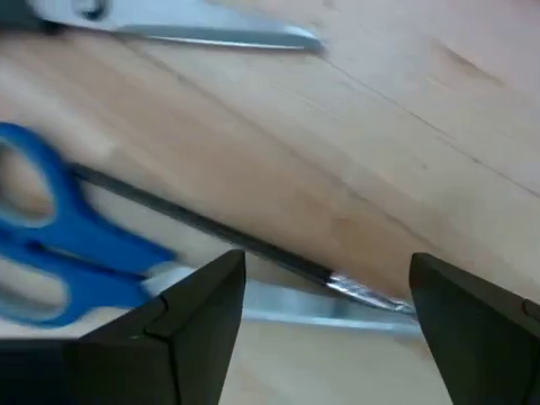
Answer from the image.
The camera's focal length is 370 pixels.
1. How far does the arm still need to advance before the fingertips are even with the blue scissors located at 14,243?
0.031 m
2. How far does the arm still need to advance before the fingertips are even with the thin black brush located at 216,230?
0.024 m
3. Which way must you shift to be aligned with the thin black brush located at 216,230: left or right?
Left
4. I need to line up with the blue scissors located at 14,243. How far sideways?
0.121 m left
